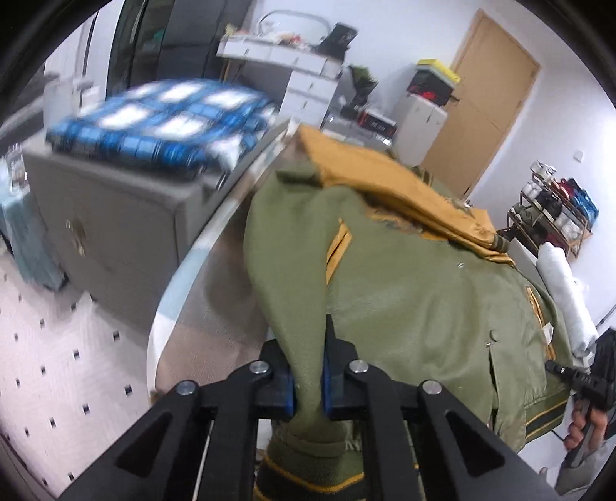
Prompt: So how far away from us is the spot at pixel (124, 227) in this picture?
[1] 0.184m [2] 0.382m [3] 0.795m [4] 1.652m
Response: [1] 0.184m

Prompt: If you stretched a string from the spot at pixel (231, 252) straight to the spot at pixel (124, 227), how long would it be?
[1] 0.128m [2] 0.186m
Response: [1] 0.128m

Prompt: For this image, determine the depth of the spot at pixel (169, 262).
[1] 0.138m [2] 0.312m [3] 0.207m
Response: [3] 0.207m

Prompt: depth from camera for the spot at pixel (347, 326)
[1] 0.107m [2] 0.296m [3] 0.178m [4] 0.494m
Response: [3] 0.178m

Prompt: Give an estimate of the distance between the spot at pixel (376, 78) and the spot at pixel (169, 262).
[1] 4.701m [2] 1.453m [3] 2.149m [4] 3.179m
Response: [3] 2.149m

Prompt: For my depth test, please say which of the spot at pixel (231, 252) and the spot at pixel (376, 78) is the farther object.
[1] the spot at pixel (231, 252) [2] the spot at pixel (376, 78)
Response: [2] the spot at pixel (376, 78)

